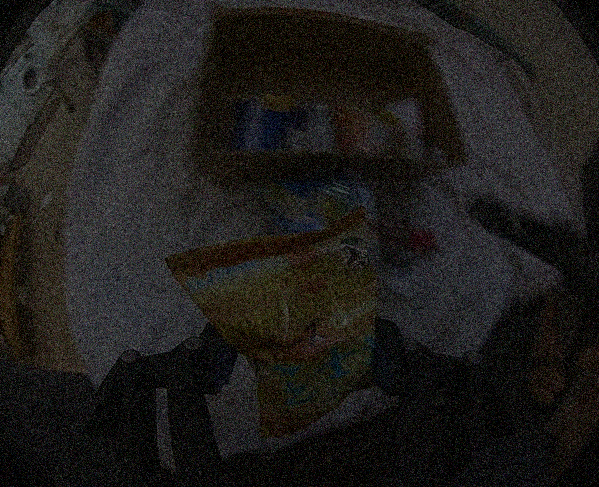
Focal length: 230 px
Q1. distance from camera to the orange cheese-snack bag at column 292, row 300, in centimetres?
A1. 7.9 centimetres

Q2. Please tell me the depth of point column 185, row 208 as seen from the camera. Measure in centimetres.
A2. 22.7 centimetres

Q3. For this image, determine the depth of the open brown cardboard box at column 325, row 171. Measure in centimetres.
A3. 20.5 centimetres

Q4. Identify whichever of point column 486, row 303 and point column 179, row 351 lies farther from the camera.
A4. point column 486, row 303

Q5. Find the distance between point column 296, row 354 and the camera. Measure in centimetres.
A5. 7.1 centimetres

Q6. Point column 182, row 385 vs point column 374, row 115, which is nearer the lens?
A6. point column 182, row 385

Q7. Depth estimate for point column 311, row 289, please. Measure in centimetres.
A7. 8.3 centimetres

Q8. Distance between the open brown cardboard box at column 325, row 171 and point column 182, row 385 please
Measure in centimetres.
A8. 19.6 centimetres

